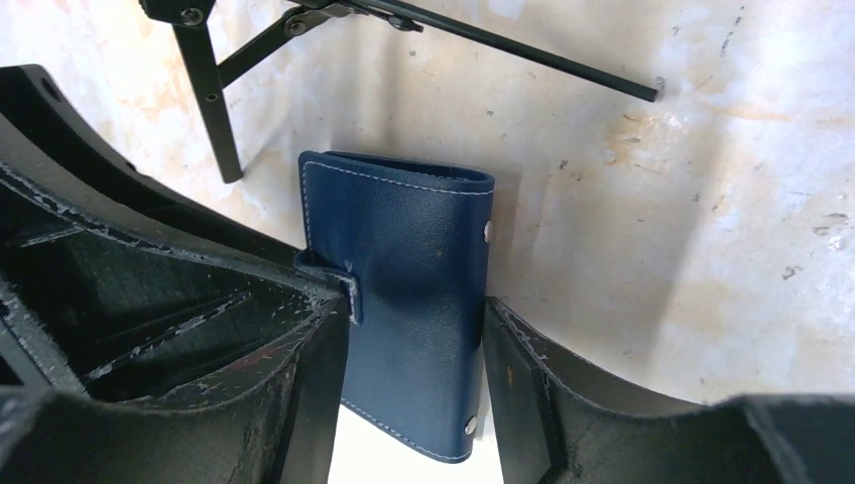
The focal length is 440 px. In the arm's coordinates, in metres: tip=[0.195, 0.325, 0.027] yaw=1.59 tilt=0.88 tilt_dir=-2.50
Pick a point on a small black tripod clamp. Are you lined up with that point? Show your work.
Small black tripod clamp: at (191, 34)
Where the gripper would land if it went straight down: (416, 305)
Error right in the image ≈ -0.052 m
Error up in the image ≈ 0.085 m
Image right, in the arm's axes = (cos(yaw), sin(yaw)) = (cos(1.59), sin(1.59)) = (-0.019, 1.000)
Image up, in the arm's axes = (-sin(yaw), cos(yaw)) = (-1.000, -0.019)
Move = error right * image right + error up * image up = -0.052 * (-0.019, 1.000) + 0.085 * (-1.000, -0.019) = (-0.084, -0.054) m
Goal = tip + move = (0.195, 0.325) + (-0.084, -0.054) = (0.111, 0.271) m
Length of the move = sqrt((-0.084)^2 + (-0.054)^2) = 0.100 m
Lined up (within 0.02 m)? 0.100 >= 0.02, so no
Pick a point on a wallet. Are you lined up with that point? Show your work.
Wallet: at (396, 212)
Where the gripper would land if it went straight down: (416, 305)
Error right in the image ≈ -0.001 m
Error up in the image ≈ 0.033 m
Image right, in the arm's axes = (cos(yaw), sin(yaw)) = (cos(1.59), sin(1.59)) = (-0.019, 1.000)
Image up, in the arm's axes = (-sin(yaw), cos(yaw)) = (-1.000, -0.019)
Move = error right * image right + error up * image up = -0.001 * (-0.019, 1.000) + 0.033 * (-1.000, -0.019) = (-0.033, -0.002) m
Goal = tip + move = (0.195, 0.325) + (-0.033, -0.002) = (0.162, 0.323) m
Length of the move = sqrt((-0.033)^2 + (-0.002)^2) = 0.033 m
Lined up (within 0.02 m)? 0.033 >= 0.02, so no
